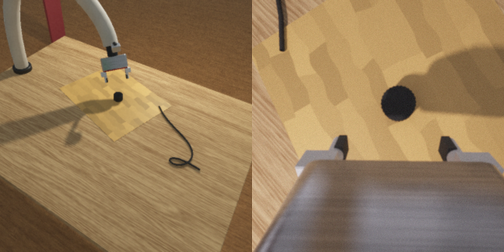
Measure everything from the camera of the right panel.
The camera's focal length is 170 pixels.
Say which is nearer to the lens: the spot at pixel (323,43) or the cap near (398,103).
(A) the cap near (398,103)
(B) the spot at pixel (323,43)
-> A
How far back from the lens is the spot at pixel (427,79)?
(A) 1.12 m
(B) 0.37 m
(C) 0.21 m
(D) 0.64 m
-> C
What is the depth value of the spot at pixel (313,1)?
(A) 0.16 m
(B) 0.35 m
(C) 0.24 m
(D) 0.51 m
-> C
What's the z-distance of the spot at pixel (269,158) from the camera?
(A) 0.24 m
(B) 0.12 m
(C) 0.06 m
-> A
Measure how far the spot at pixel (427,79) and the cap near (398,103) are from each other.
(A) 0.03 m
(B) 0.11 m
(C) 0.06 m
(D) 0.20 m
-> C
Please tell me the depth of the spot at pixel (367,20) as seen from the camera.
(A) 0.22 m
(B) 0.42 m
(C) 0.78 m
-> A
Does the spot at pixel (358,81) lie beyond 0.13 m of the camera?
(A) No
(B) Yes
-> B
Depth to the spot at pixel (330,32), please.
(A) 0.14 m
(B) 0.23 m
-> B
